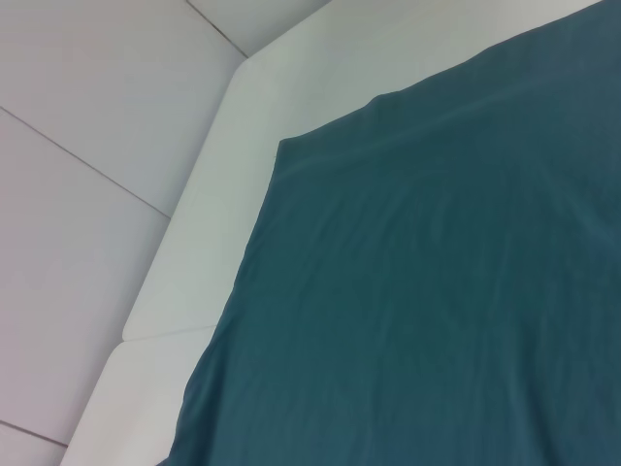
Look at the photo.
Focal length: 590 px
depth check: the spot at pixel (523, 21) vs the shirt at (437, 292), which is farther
the spot at pixel (523, 21)
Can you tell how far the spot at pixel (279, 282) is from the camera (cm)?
around 64.7 centimeters
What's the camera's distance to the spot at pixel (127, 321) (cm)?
around 89.3 centimeters
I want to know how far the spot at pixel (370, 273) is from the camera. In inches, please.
around 21.5 inches
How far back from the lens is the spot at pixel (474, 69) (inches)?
around 23.7 inches
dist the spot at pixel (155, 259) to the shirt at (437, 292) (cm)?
around 58.8 centimeters
